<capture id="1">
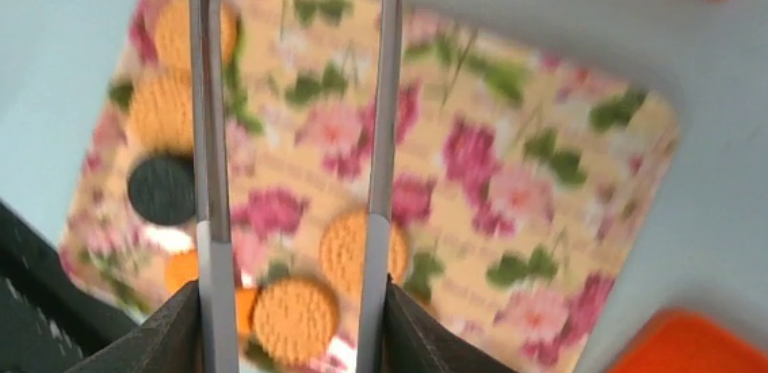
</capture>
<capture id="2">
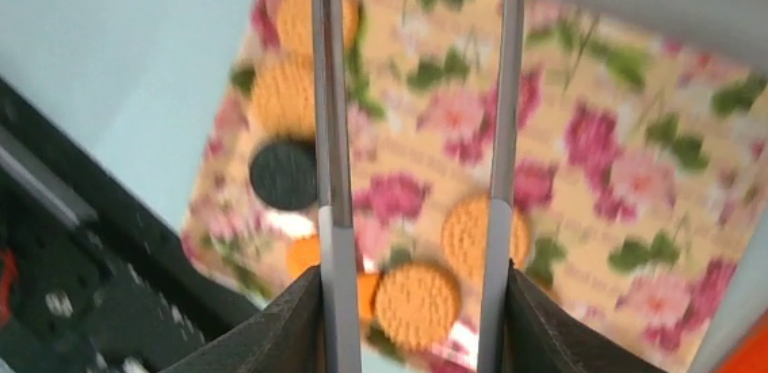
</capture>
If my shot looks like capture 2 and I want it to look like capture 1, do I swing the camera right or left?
right
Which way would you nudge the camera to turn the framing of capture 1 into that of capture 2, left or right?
left
